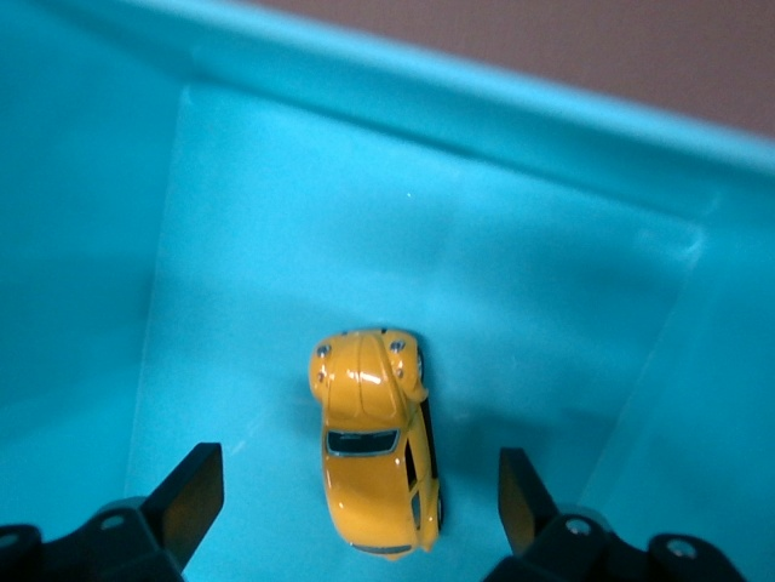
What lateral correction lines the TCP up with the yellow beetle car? right 0.4 cm
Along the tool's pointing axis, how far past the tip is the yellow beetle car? 1.8 cm
